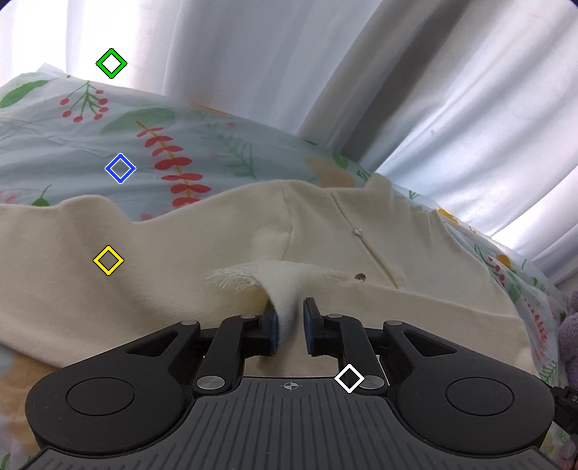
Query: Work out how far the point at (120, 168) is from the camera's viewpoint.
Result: About 198 mm.
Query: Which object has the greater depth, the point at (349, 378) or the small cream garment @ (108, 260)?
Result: The small cream garment @ (108, 260).
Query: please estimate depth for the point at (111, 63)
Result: About 262 mm.
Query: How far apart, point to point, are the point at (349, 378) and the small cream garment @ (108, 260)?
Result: About 145 mm.
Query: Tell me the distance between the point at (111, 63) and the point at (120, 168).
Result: About 226 mm.
